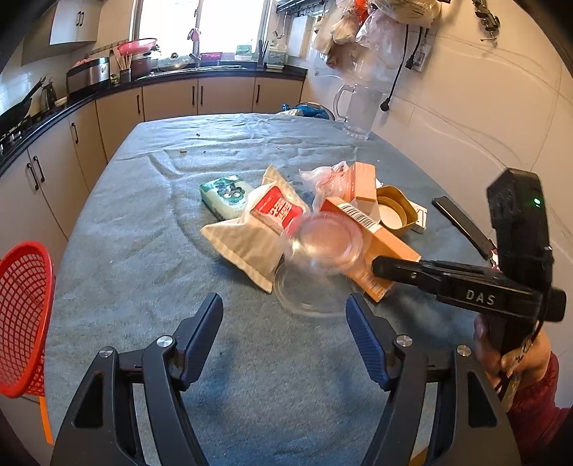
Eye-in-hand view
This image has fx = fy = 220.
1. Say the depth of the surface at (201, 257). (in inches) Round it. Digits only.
8
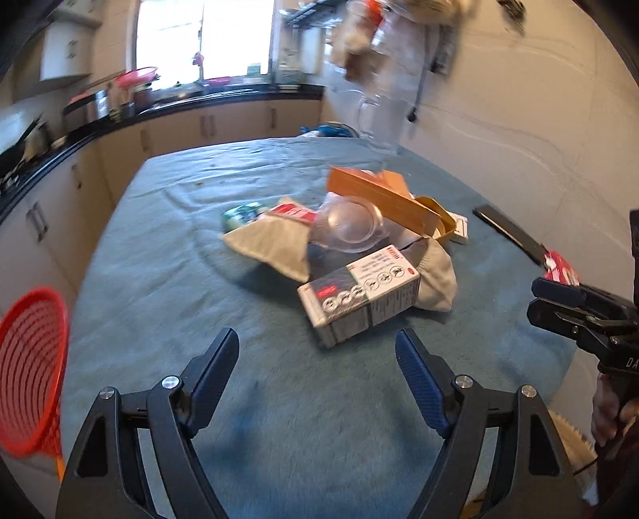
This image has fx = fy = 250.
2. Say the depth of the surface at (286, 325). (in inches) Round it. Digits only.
7
